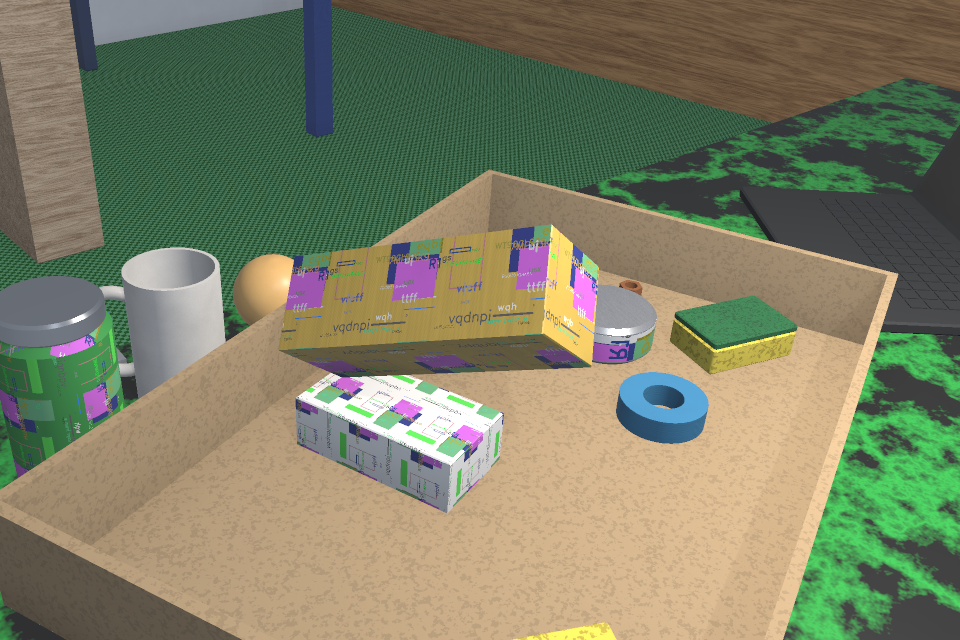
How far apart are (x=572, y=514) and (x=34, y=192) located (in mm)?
1848

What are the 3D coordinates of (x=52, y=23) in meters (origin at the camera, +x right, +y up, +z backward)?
(-0.888, 0.616, -1.995)

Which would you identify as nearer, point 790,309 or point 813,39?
point 790,309

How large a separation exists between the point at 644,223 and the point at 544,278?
1.289ft

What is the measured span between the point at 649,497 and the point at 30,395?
15.89 inches

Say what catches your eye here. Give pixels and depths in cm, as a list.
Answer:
- box [401, 434]: 63.9 cm

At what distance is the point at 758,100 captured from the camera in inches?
136.68

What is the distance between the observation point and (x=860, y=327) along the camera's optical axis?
861 mm

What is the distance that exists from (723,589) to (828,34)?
3.054 m

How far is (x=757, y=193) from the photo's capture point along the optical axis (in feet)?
3.754

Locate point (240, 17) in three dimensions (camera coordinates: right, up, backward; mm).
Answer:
(-1059, 1338, -4246)

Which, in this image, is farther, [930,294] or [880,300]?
[930,294]

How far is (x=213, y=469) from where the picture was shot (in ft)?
2.162

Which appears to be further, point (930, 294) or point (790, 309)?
point (930, 294)

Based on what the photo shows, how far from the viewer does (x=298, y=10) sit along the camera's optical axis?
175.63 inches

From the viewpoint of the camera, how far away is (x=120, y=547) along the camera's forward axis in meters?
0.590

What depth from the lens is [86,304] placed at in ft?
1.898

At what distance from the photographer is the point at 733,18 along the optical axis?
3.418 metres
